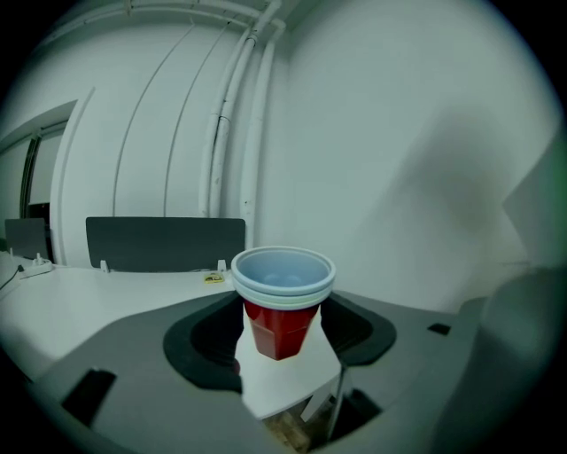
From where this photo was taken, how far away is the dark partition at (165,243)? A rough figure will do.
Roughly 0.45 m.
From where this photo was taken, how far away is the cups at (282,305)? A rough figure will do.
Roughly 0.06 m.
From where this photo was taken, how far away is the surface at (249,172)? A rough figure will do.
Roughly 0.64 m.
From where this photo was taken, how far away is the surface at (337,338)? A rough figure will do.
Roughly 0.07 m.
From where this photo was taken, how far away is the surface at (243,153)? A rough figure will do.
Roughly 0.68 m.
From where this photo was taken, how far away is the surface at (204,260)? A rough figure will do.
Roughly 0.54 m.
